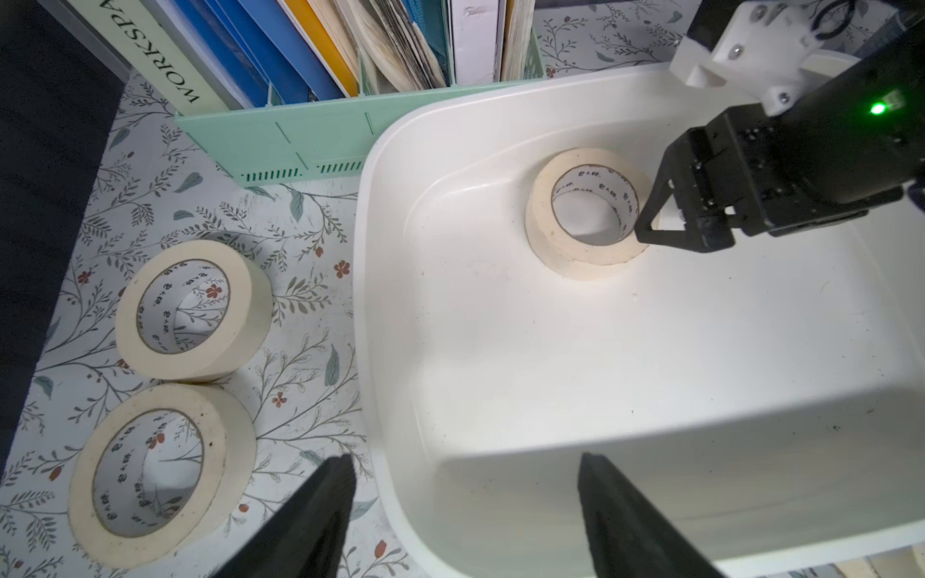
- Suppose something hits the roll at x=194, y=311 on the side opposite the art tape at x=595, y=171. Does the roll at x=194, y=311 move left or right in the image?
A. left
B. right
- B. right
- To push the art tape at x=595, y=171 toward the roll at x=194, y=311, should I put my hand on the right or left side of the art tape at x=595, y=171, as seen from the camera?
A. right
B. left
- A. right
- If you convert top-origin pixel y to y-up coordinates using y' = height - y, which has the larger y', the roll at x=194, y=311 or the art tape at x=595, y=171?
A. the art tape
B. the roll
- A. the art tape
